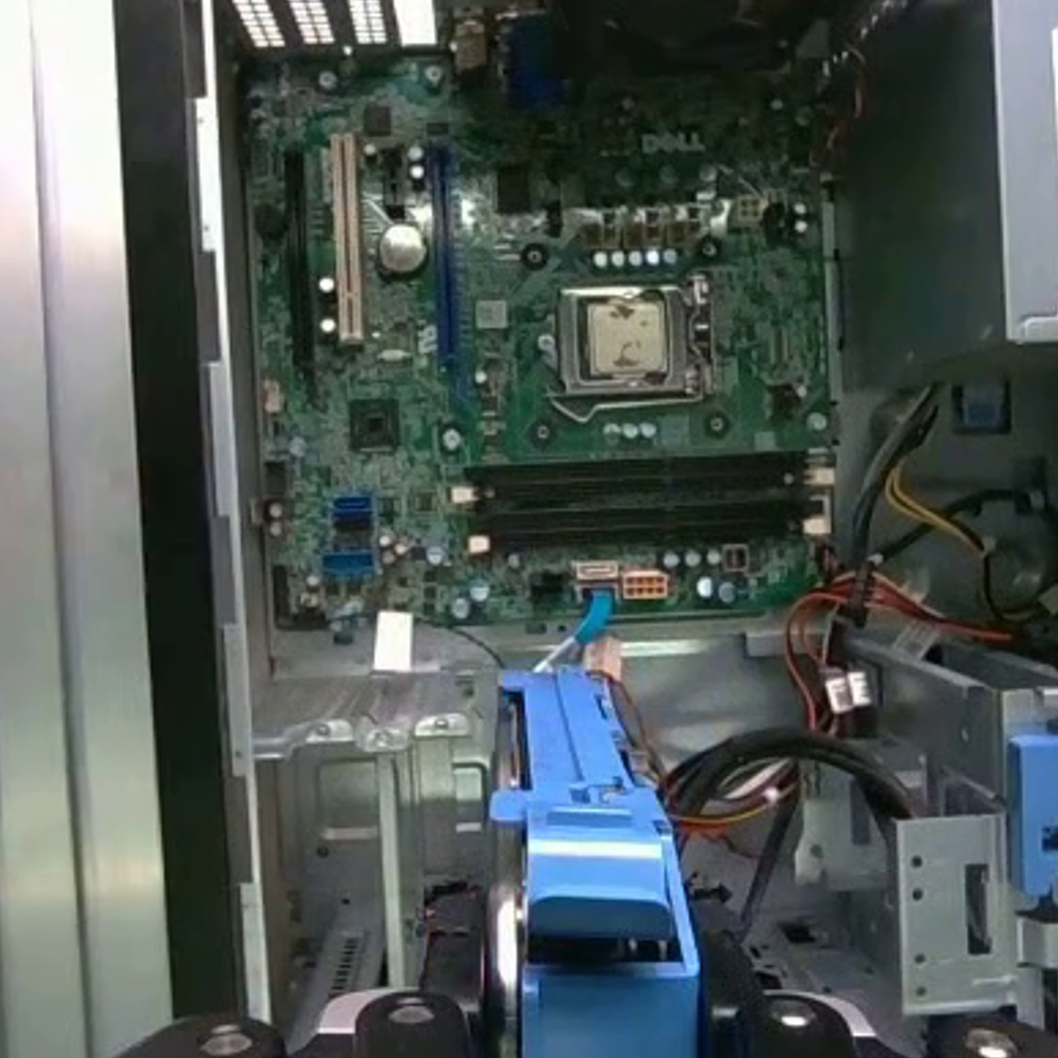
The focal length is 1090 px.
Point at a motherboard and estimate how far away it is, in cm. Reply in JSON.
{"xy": [542, 321], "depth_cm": 46.1}
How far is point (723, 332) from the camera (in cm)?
46.3
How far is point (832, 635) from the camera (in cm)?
45.4
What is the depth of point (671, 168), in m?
0.45
